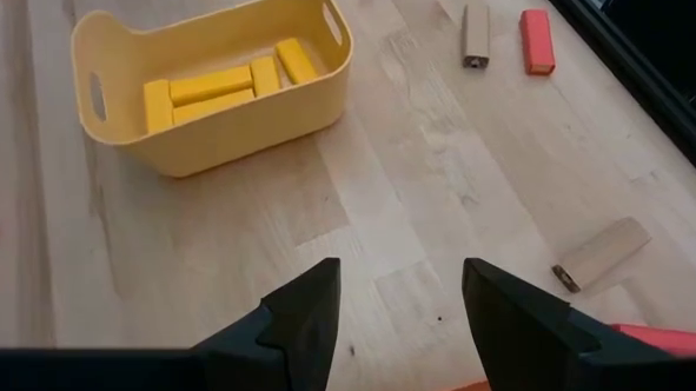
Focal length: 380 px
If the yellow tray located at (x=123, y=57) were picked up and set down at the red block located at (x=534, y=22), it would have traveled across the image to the right.
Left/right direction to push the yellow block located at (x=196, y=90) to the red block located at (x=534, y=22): right.
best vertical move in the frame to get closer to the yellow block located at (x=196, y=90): up
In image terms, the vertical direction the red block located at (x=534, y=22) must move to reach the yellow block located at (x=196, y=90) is down.
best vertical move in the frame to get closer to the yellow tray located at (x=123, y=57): up
